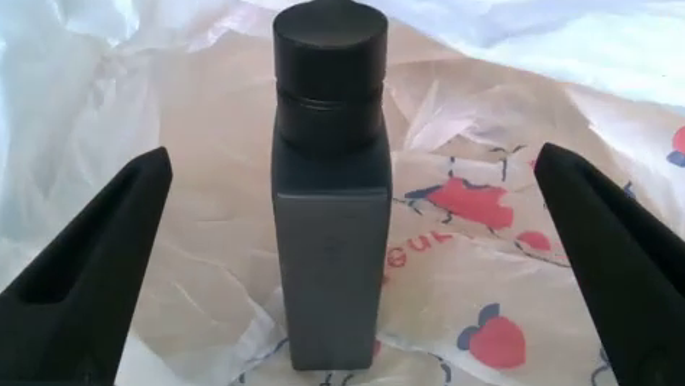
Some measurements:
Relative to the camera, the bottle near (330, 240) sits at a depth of 14 centimeters.
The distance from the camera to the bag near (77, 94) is 14 centimeters.
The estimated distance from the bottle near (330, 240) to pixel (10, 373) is 9 centimeters.
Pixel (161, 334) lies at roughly 19 centimeters from the camera.
